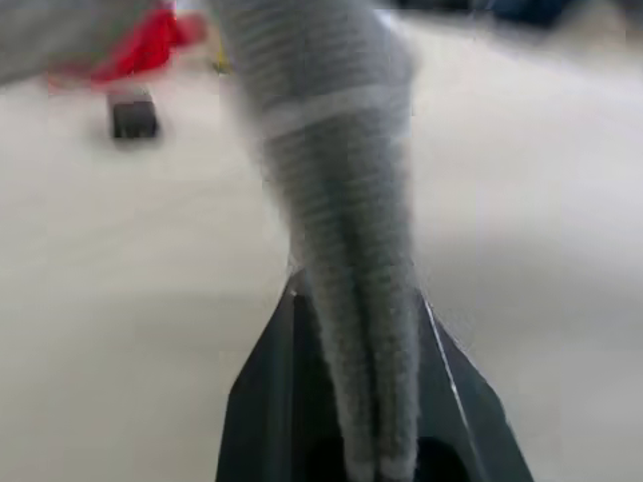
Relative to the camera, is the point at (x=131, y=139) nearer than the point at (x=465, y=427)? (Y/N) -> N.
